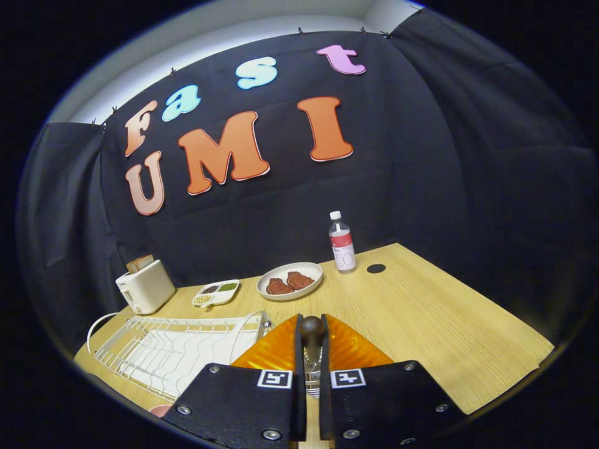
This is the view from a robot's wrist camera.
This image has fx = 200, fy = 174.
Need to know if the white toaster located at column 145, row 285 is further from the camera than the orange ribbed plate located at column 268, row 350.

Yes

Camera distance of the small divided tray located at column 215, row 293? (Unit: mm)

601 millimeters

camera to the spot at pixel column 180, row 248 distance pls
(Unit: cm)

82.5 centimeters

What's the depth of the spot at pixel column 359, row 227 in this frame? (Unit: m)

0.753 meters

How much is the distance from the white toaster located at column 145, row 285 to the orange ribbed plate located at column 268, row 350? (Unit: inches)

27.5 inches

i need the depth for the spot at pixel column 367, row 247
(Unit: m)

0.763 meters

